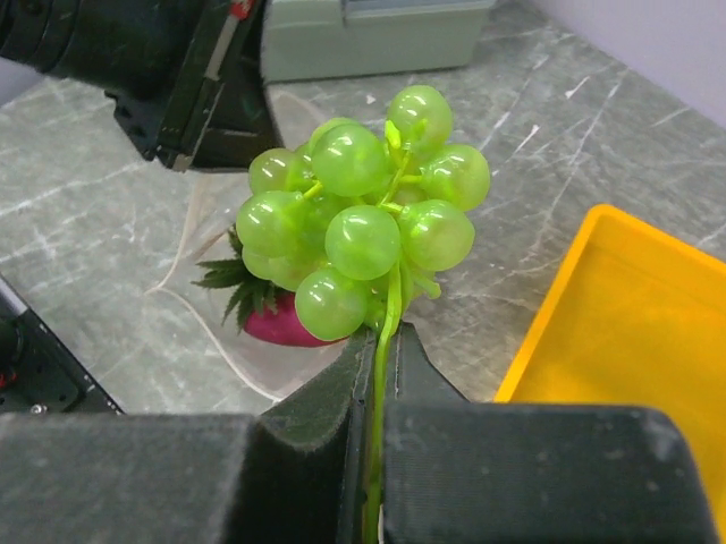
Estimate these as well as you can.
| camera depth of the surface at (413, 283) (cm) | 13 |
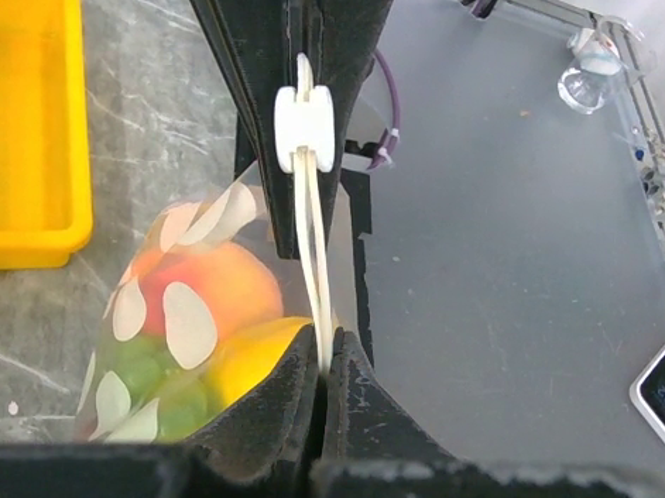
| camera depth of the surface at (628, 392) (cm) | 58 |
